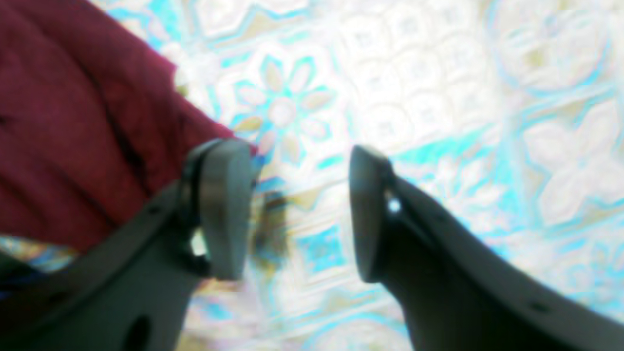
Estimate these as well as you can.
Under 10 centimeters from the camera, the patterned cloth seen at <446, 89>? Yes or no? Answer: No.
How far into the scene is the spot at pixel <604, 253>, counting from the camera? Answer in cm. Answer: 21.3
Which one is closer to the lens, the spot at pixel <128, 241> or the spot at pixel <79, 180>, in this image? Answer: spot at pixel <128, 241>
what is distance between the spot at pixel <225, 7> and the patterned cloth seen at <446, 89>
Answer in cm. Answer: 14.1
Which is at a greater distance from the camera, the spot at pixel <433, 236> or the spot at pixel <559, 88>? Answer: spot at pixel <559, 88>
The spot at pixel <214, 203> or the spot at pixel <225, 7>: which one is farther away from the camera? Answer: spot at pixel <225, 7>
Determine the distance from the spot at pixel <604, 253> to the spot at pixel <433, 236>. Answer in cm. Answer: 21.5
